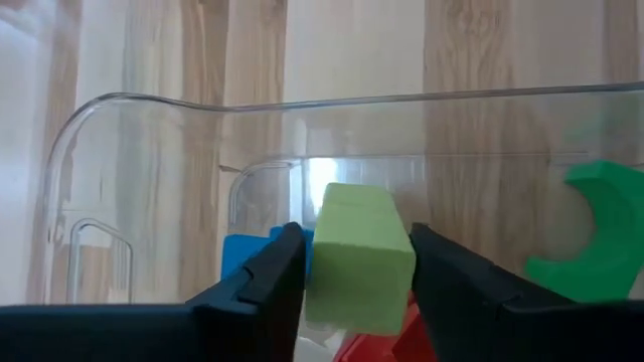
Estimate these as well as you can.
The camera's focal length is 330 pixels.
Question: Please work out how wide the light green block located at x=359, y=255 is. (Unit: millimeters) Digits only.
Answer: 28

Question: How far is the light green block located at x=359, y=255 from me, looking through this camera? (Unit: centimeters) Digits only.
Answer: 9

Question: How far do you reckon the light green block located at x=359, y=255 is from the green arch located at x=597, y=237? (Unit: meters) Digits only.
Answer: 0.14

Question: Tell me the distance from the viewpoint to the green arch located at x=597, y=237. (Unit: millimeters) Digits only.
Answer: 159

